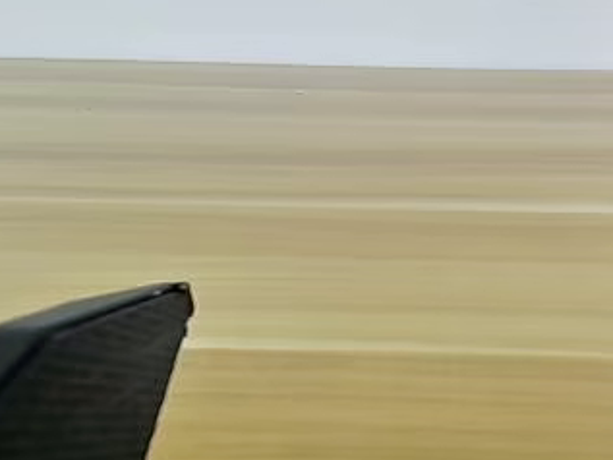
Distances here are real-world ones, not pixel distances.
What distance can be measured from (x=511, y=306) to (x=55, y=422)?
16.1 centimetres

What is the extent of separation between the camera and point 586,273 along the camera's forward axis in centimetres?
21.4

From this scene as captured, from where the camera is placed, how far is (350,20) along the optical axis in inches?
21.93

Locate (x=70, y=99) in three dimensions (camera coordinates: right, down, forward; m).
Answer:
(-0.177, -0.101, 0.500)

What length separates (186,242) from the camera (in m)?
0.266

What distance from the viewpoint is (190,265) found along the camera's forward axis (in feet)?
0.813

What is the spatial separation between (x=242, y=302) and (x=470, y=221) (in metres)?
0.112

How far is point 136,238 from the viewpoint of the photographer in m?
0.274

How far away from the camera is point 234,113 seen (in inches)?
17.63

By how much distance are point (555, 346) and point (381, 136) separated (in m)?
0.232

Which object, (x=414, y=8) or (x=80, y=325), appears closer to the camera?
(x=80, y=325)

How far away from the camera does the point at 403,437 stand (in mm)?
150

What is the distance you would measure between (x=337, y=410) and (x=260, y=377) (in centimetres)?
2.8

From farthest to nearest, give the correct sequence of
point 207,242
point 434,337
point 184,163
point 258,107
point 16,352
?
point 258,107, point 184,163, point 207,242, point 434,337, point 16,352

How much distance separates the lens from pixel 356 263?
235 millimetres

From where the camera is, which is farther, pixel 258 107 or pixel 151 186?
pixel 258 107

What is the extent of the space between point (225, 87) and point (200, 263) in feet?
0.982

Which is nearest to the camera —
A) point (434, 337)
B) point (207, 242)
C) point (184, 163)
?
point (434, 337)

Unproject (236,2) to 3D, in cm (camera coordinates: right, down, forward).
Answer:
(-6.2, -21.1, 56.9)

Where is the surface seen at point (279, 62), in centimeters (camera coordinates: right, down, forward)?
(-2.5, -16.5, 59.4)

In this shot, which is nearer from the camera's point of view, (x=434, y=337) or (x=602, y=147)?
(x=434, y=337)

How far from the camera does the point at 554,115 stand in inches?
16.78

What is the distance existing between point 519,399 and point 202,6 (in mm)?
515
